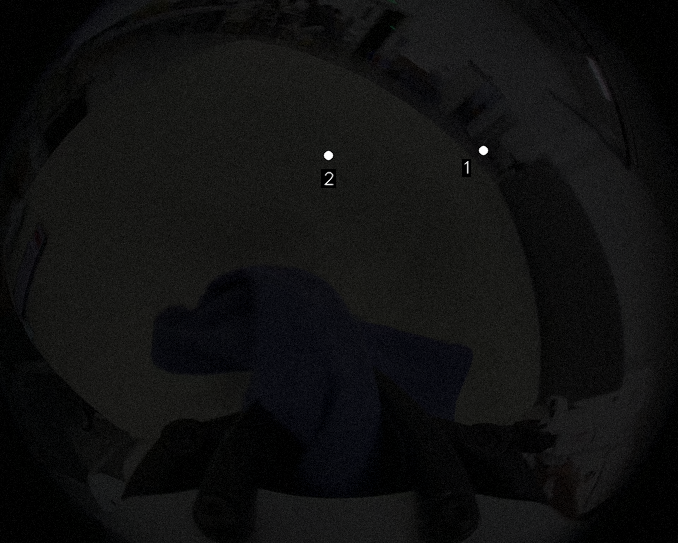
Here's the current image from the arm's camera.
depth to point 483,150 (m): 4.66
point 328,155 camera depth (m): 0.41
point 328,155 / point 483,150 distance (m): 7.41
